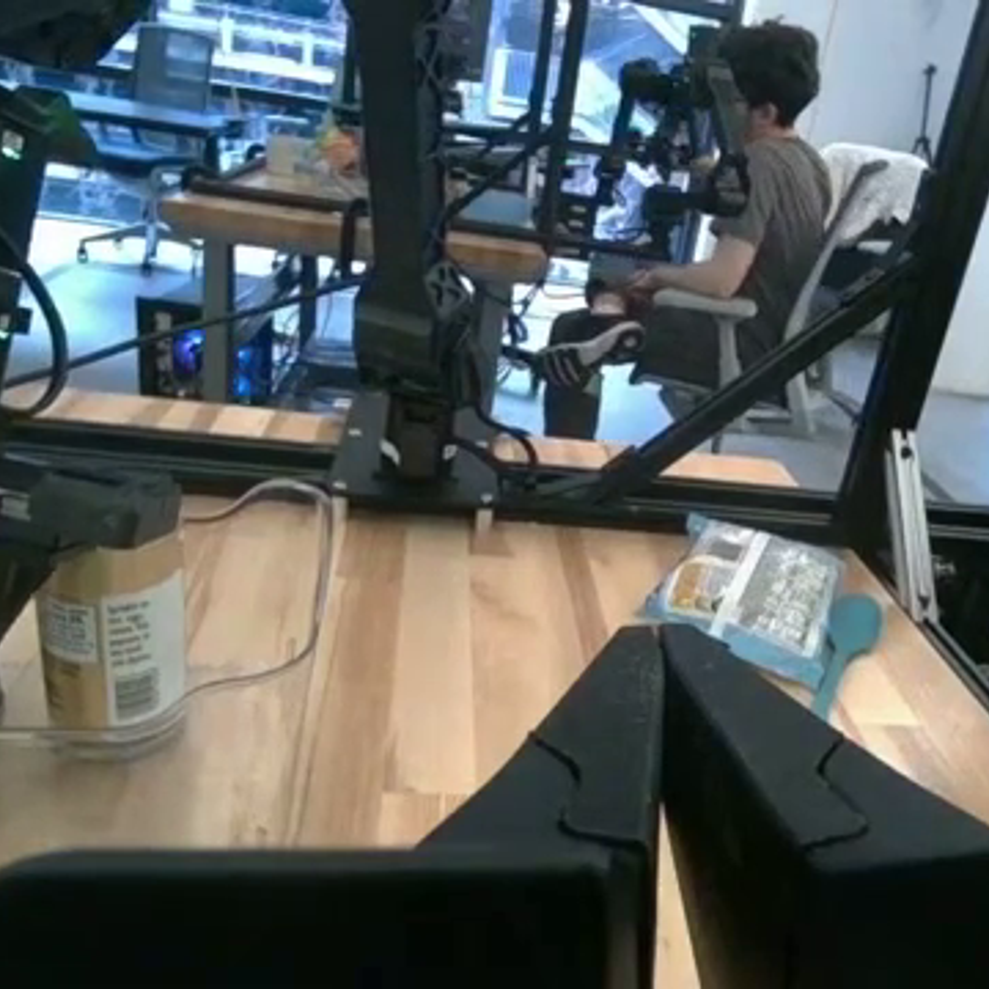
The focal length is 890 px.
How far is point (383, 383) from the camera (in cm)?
65.0
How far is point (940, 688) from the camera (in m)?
0.57
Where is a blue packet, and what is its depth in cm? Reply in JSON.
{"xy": [754, 581], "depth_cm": 57.3}
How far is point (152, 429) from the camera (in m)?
0.71
